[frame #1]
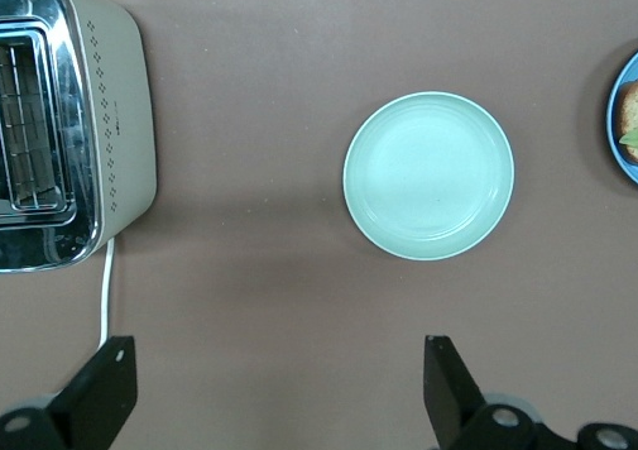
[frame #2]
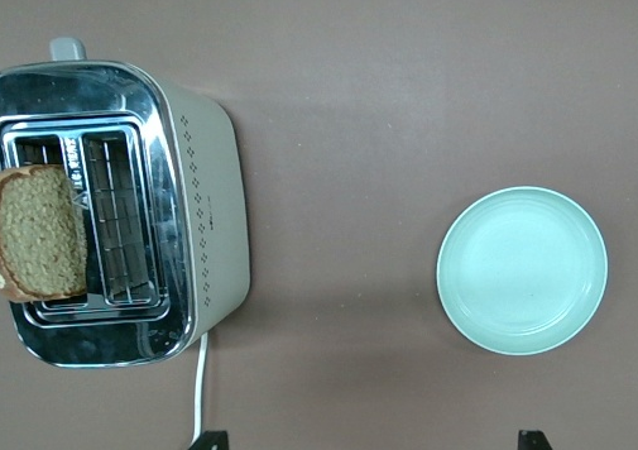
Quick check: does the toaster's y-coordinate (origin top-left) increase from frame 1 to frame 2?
Yes
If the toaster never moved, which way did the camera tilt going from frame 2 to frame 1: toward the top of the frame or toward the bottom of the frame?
Toward the bottom of the frame
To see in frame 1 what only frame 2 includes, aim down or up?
Up
